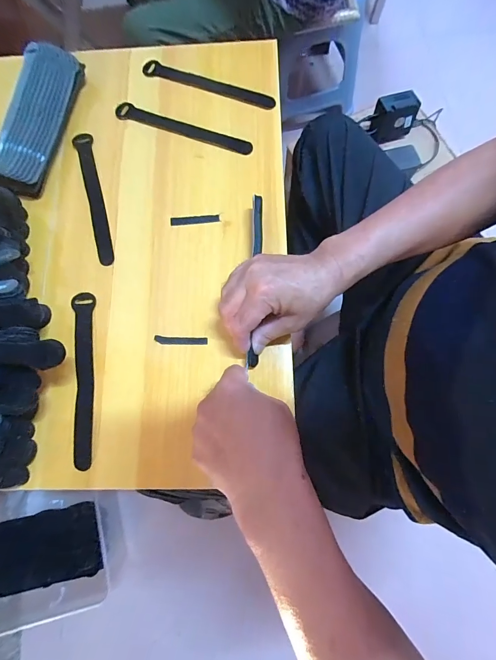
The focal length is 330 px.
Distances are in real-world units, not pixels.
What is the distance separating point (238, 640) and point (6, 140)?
42.03 inches

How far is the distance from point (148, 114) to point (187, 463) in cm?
45.7

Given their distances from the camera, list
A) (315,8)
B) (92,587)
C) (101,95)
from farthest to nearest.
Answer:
(92,587) > (315,8) > (101,95)

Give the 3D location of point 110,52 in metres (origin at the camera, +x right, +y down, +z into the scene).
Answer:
(-0.201, -0.405, 0.481)

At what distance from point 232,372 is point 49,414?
0.23 m

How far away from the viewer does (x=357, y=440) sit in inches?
15.46

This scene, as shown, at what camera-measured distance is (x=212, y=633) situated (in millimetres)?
760

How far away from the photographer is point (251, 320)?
1.038ft

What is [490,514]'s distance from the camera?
22.7 cm

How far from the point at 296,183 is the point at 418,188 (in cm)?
30.9

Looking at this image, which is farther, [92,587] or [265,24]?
[92,587]

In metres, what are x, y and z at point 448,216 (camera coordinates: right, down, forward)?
(0.192, -0.109, 0.316)

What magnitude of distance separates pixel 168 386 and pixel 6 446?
0.16 m

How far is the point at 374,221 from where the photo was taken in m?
0.33

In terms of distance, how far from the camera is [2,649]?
0.73 metres

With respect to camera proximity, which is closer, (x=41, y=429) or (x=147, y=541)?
(x=41, y=429)

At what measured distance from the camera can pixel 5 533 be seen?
67.4 cm

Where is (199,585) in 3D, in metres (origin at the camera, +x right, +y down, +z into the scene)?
(-0.117, 0.617, 0.795)

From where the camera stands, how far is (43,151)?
421 mm

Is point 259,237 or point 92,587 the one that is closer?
point 259,237

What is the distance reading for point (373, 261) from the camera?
1.056ft

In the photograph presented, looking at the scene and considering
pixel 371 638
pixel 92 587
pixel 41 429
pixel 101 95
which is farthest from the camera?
pixel 92 587

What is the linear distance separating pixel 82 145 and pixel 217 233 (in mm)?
227
